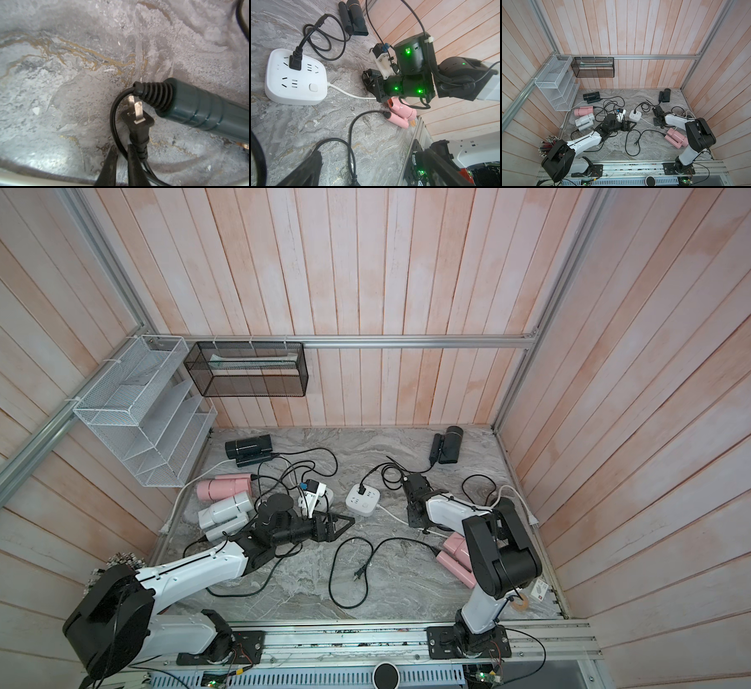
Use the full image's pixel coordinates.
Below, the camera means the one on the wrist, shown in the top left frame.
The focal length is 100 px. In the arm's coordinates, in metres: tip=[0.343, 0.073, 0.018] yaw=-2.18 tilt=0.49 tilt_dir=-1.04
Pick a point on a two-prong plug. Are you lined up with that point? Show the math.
Two-prong plug: at (139, 122)
Going straight down, the gripper lands at: (122, 148)
Gap right in the picture ≈ 0.012 m
Gap up in the picture ≈ 0.025 m
Picture right, in the arm's axes = (cos(yaw), sin(yaw)) = (cos(-2.18), sin(-2.18)) = (-0.572, -0.820)
Picture up, in the arm's axes = (-sin(yaw), cos(yaw)) = (0.820, -0.572)
Move = gap right · picture right + gap up · picture up = 0.012 · (-0.572, -0.820) + 0.025 · (0.820, -0.572) = (0.014, -0.024) m
Target = tip + move = (0.343, 0.073) + (0.014, -0.024) = (0.357, 0.049) m
Distance to move = √(0.014² + (-0.024)²) = 0.028 m
Lined up (within 0.02 m)? 0.028 ≥ 0.02, so no
